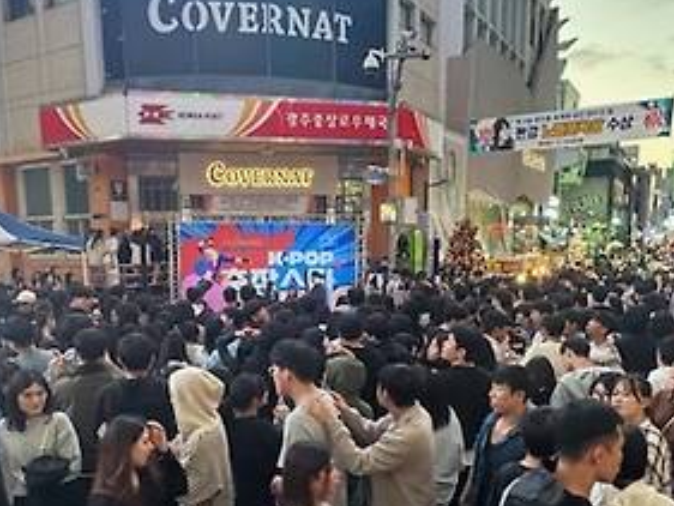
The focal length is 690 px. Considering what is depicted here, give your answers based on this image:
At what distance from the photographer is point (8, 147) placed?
843 inches

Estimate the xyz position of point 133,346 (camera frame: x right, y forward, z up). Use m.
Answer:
(-1.32, 4.33, -0.62)

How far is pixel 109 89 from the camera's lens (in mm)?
18871

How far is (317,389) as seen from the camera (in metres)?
3.87

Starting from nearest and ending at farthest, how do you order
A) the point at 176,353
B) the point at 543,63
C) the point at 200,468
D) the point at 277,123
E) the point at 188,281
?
the point at 200,468 → the point at 176,353 → the point at 188,281 → the point at 277,123 → the point at 543,63

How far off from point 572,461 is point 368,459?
1348 mm

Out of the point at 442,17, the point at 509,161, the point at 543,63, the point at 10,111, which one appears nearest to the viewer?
the point at 10,111

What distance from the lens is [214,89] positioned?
62.4 feet

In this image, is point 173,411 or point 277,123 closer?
point 173,411

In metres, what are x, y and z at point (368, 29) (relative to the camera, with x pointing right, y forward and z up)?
(0.87, 21.57, 6.47)

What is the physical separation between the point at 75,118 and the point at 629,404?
1700 centimetres

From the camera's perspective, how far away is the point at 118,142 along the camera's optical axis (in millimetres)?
17713

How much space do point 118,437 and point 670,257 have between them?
34.8 metres

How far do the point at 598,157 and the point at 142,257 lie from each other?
6070cm

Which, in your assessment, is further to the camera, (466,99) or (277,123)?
(466,99)

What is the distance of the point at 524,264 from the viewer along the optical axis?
23640mm

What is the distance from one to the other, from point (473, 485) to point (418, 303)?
4594 mm

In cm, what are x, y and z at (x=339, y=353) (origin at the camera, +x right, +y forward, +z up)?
(1, 552, -84)

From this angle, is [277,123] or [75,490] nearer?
[75,490]

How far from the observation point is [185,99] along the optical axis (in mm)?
17464

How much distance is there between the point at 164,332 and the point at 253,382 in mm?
2662

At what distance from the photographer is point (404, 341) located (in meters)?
6.05

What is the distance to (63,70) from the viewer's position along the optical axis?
64.6 ft
